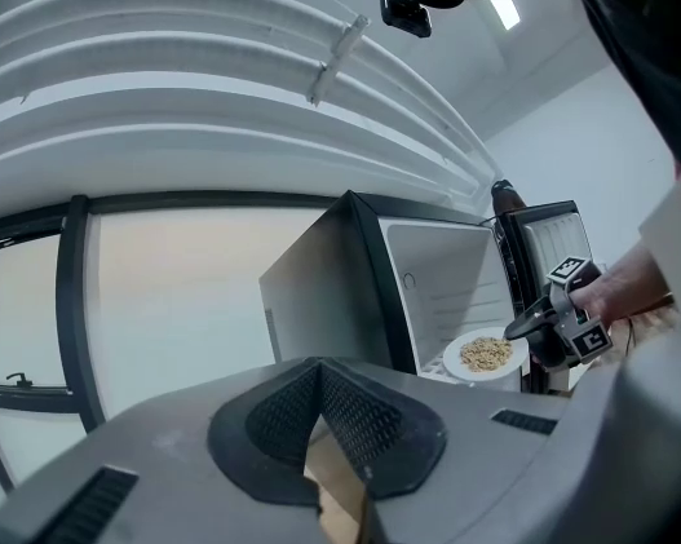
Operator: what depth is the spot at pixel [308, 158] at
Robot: About 84.0 centimeters from the camera.
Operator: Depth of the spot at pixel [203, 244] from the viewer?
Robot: It's roughly 76.1 centimeters from the lens.
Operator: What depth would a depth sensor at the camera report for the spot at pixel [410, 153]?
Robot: 129.2 centimeters, roughly.
